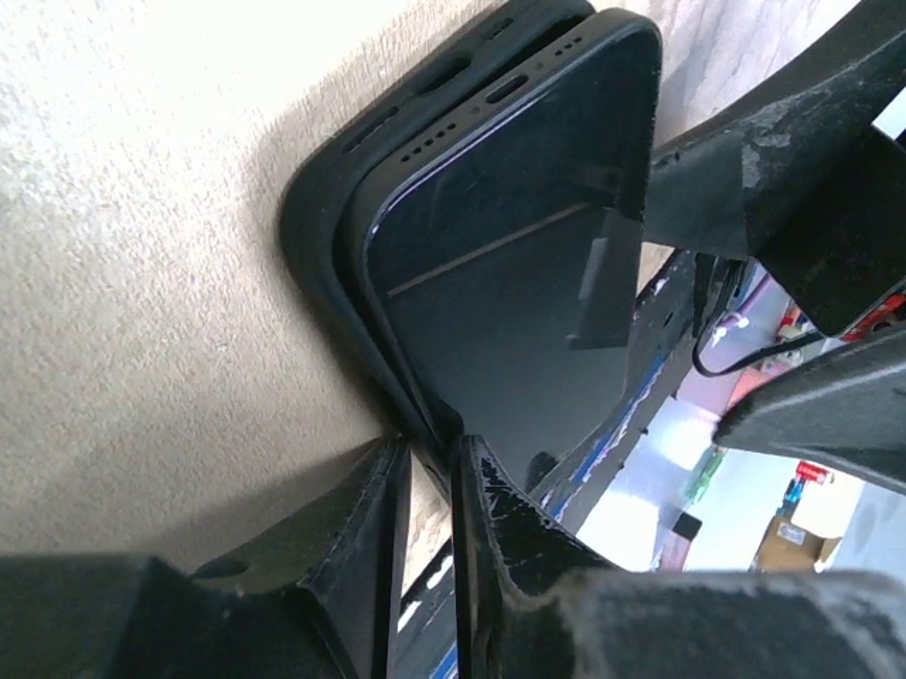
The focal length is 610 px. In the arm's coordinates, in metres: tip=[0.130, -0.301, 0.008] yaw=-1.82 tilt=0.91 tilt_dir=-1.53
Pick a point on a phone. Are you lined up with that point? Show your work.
Phone: at (491, 222)
Spot straight below the gripper: (430, 448)
Gap right in the picture ≈ 0.004 m
Gap up in the picture ≈ 0.061 m
Picture right, in the arm's axes = (cos(yaw), sin(yaw)) = (cos(-1.82), sin(-1.82)) = (-0.247, -0.969)
Picture up, in the arm's axes = (-sin(yaw), cos(yaw)) = (0.969, -0.247)
Move = gap right × picture right + gap up × picture up = 0.004 × (-0.247, -0.969) + 0.061 × (0.969, -0.247) = (0.058, -0.019) m
Target = tip + move = (0.130, -0.301) + (0.058, -0.019) = (0.188, -0.320) m
Length of the move = √(0.058² + (-0.019)²) = 0.061 m
Lined up (within 0.02 m)? 0.061 ≥ 0.02, so no
